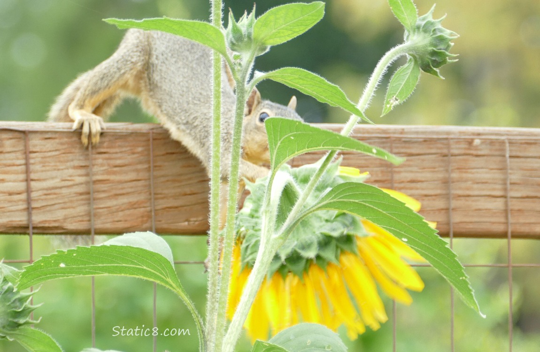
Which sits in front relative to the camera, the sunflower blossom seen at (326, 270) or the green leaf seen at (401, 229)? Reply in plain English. In the comparison between the sunflower blossom seen at (326, 270) and the green leaf seen at (401, 229), the closer to the camera is the green leaf.
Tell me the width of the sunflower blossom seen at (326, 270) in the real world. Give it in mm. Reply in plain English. The breadth of the sunflower blossom seen at (326, 270) is about 163 mm.
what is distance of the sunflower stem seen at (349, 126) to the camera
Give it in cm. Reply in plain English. The sunflower stem seen at (349, 126) is at a depth of 71.0 cm.
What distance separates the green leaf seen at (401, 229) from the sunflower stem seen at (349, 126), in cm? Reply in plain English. The distance of the green leaf seen at (401, 229) from the sunflower stem seen at (349, 126) is about 8.5 cm.
